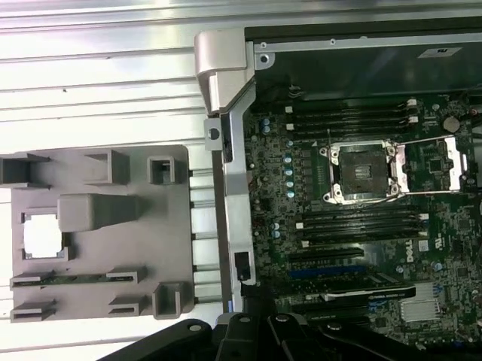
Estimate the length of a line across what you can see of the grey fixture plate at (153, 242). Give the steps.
Actual size ≈ 20.4 cm
Edges: (100, 148), (103, 316)
Size in pixels = √((103 − 100)² + (316 − 148)²) = 168 px
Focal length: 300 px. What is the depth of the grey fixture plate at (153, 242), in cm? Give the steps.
Depth = focal length × actual size ÷ size in pixels = 300 × 20.4 ÷ 168 = 36.4 cm
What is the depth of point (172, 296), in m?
0.350
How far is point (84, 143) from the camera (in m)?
0.373
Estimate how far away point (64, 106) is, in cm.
37.6
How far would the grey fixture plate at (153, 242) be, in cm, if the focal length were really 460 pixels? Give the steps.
Depth = focal length × actual size ÷ size in pixels = 460 × 20.4 ÷ 168 = 55.9 cm
